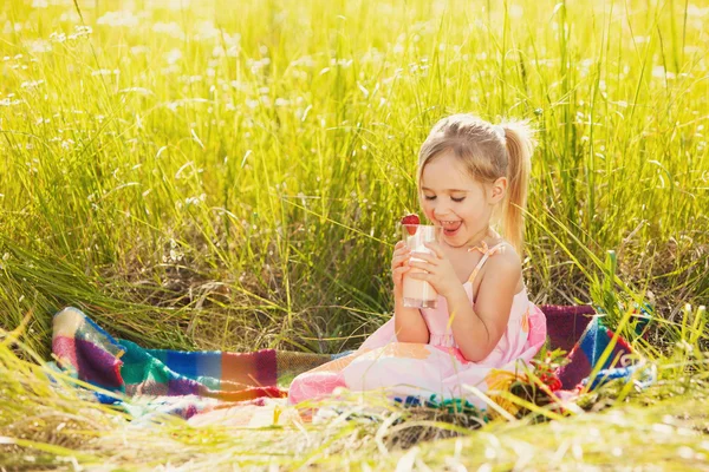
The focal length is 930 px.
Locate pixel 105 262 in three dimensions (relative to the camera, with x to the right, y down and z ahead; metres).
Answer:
(-0.86, 0.09, 3.20)

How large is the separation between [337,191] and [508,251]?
878 millimetres

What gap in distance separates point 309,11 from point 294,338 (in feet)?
9.27

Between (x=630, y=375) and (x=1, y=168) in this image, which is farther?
(x=1, y=168)

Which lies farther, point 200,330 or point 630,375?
point 200,330

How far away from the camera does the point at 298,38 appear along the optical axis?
500 cm

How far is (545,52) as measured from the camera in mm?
3621

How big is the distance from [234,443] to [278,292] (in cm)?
123

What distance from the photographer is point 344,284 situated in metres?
3.12

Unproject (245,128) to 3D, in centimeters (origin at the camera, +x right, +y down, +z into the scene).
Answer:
(-43, -43, 370)

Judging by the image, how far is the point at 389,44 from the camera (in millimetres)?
3379

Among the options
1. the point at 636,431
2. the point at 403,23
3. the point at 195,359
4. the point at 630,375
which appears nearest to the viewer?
the point at 636,431

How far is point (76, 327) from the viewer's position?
2814 millimetres

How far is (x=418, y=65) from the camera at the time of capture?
3.19 meters

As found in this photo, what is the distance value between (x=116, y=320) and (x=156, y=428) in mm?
1012

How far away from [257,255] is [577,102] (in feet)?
4.12

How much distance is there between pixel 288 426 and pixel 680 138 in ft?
5.99

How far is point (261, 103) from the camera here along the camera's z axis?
3.45m

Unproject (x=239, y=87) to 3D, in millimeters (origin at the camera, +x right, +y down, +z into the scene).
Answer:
(-439, -566, 3547)

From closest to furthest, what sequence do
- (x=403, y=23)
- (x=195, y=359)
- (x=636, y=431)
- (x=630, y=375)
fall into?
(x=636, y=431) → (x=630, y=375) → (x=195, y=359) → (x=403, y=23)

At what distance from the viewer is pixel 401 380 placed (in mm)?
2363

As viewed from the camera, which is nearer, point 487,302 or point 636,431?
point 636,431

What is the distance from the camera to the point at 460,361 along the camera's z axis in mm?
2506
